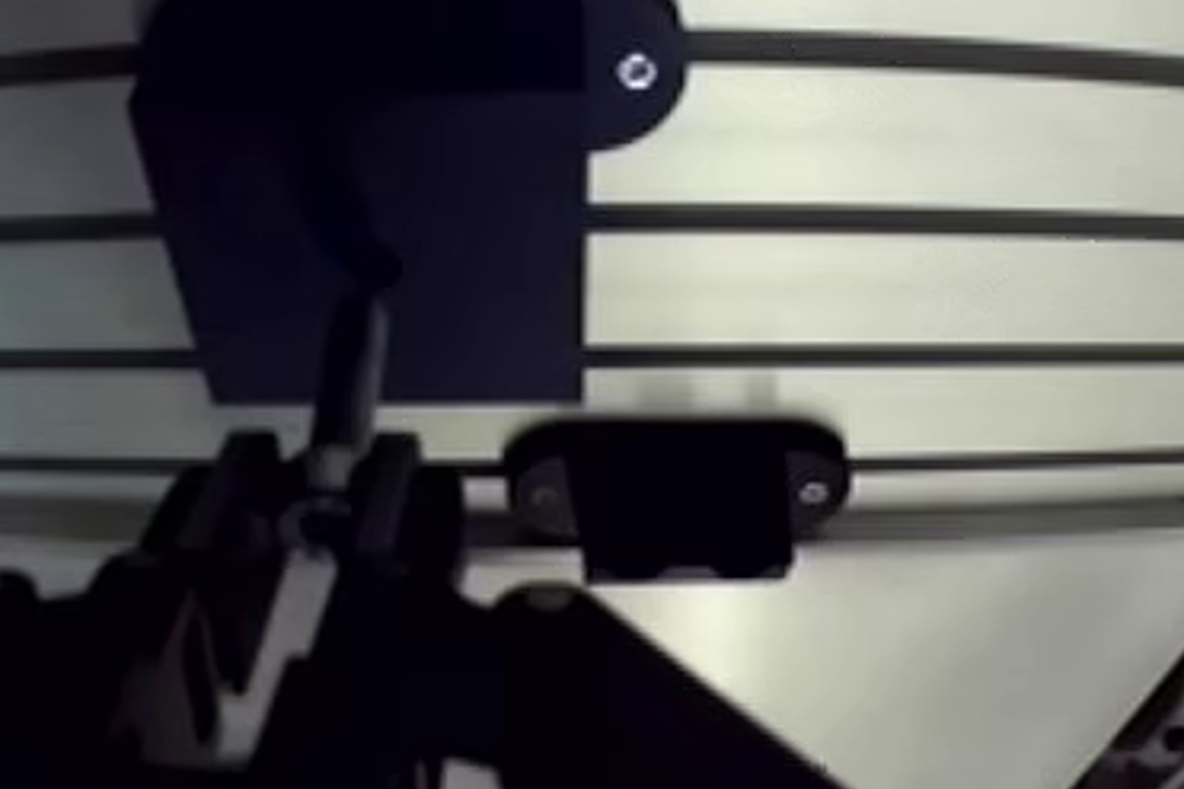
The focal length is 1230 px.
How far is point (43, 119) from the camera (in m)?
0.271
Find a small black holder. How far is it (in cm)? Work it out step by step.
Location: (681, 493)
Edge pixels: (509, 499), (844, 499)
Apparent span = 844 − 509 = 335 px
True span ≈ 10.2 cm
Distance = focal length × true span ÷ apparent span = 1230 × 10.2 ÷ 335 = 37.5 cm
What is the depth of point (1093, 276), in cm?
30.8
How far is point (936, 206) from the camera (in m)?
0.295
